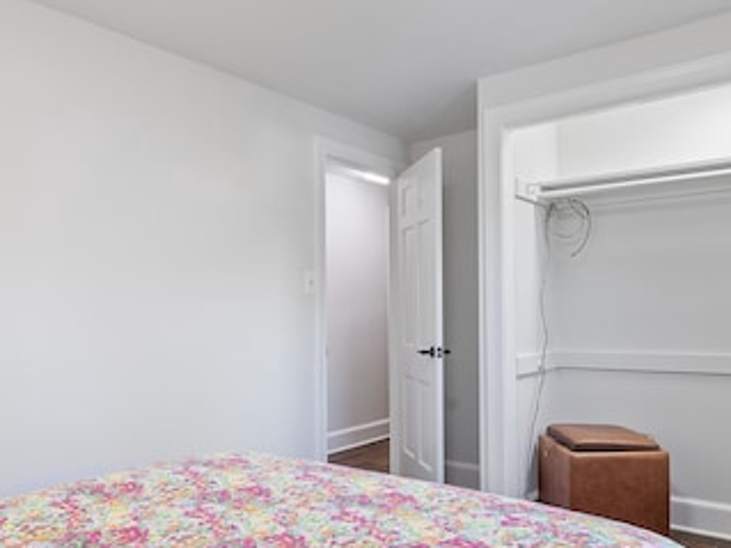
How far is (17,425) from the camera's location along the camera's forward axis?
223 cm

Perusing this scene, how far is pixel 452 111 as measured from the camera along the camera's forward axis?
3685 mm

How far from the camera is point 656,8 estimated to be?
8.09 ft

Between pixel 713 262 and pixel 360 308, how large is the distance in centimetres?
294

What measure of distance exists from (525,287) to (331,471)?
198 cm

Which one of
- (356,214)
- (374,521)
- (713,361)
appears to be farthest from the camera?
(356,214)

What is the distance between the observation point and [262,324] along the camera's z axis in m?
3.22

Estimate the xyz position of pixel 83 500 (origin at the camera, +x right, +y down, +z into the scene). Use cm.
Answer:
(-74, 60, 153)

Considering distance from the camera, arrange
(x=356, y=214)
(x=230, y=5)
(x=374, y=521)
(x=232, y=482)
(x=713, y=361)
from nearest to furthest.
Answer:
1. (x=374, y=521)
2. (x=232, y=482)
3. (x=230, y=5)
4. (x=713, y=361)
5. (x=356, y=214)

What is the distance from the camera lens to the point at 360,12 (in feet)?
8.20

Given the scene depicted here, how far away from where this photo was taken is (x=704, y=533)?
9.88ft

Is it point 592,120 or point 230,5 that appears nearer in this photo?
point 230,5

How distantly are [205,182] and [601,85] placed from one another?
193 cm

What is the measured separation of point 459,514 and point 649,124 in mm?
2756

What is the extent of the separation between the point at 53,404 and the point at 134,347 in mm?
407

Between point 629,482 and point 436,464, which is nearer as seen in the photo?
point 629,482

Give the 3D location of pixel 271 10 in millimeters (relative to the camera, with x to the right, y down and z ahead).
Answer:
(-378, -1057, 2482)

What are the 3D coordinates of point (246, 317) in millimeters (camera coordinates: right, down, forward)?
(-627, 239, 3134)

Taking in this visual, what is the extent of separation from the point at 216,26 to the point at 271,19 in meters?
0.25

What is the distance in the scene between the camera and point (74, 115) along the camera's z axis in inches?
98.2

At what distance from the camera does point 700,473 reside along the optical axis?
3.07 meters

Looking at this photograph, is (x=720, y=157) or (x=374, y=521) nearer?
(x=374, y=521)

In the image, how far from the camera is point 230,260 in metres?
3.08
